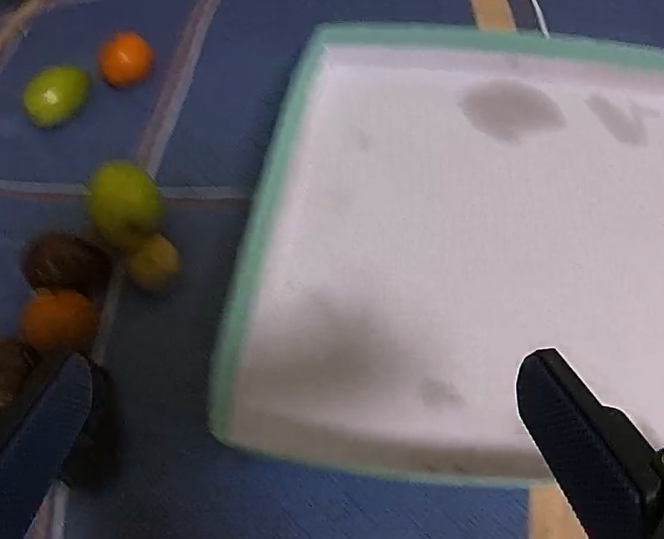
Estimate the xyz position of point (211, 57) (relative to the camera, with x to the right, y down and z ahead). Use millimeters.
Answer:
(-81, -141, 316)

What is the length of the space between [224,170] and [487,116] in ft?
0.484

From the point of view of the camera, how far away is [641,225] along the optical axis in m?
0.220

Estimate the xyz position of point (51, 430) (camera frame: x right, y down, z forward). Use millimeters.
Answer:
(-52, 32, 83)

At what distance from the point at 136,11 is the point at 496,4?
0.940 feet

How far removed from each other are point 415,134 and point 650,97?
0.515 feet

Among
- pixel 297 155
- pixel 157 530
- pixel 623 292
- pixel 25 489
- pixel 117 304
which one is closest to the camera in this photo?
pixel 25 489

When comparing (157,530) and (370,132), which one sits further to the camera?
(370,132)

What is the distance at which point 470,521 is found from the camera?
6.80 inches

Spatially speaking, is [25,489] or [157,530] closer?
[25,489]

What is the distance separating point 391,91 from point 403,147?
4.4 cm

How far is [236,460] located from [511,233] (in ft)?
0.514

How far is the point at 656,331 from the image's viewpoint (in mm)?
195

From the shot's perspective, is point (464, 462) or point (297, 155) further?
point (297, 155)

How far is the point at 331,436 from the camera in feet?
0.640

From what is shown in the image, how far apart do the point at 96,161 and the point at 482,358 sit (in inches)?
9.58

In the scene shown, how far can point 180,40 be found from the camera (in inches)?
13.03

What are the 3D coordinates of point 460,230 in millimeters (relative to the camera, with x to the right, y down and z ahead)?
(60, -17, 232)

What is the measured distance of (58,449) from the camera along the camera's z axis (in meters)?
0.085

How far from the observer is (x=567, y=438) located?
0.086 metres

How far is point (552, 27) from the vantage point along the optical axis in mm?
289

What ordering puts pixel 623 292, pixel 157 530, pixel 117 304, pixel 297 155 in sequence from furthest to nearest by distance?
pixel 297 155, pixel 117 304, pixel 623 292, pixel 157 530

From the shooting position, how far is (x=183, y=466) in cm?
19.5
